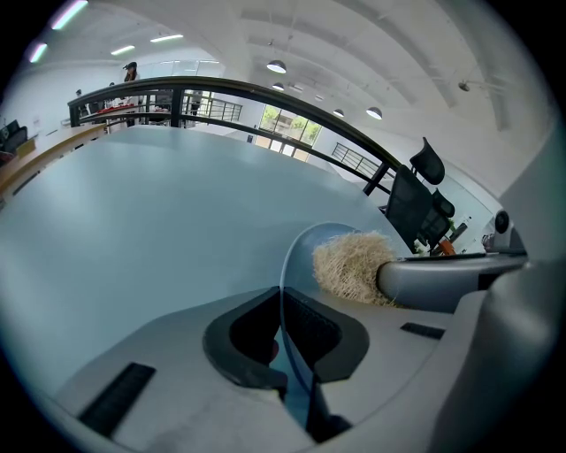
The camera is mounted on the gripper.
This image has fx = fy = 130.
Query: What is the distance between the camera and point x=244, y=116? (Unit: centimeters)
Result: 504.0cm
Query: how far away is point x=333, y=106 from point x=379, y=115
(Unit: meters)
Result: 2.764m
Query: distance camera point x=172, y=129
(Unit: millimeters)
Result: 390mm
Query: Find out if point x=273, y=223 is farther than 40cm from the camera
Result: No
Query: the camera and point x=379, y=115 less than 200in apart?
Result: Yes
